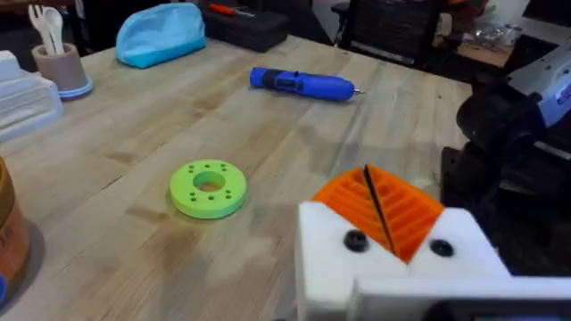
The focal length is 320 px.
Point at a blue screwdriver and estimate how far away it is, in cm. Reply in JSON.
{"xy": [318, 86], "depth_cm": 61.6}
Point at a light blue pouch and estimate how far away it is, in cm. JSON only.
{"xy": [161, 32], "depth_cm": 66.6}
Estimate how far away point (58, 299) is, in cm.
27.2
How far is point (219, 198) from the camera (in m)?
0.37
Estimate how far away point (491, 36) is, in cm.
151.8
